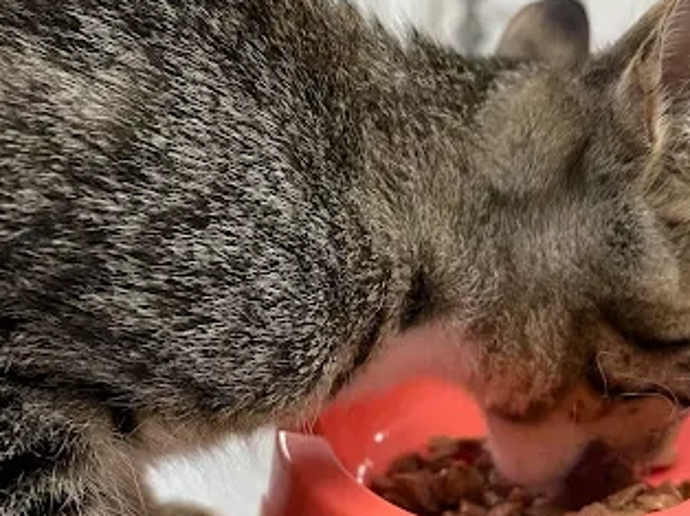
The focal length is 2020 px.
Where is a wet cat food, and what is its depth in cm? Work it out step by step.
Pixel: (515, 508)
Edges: (370, 486), (686, 499)
Apparent size = √((686 − 370)² + (499 − 486)²) = 316 px
Actual size ≈ 7.3 cm
Distance = focal length × actual size / apparent size = 2020 × 7.3 / 316 = 46.7 cm
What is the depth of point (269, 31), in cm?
41.9
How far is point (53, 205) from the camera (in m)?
0.38
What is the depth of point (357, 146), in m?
0.41
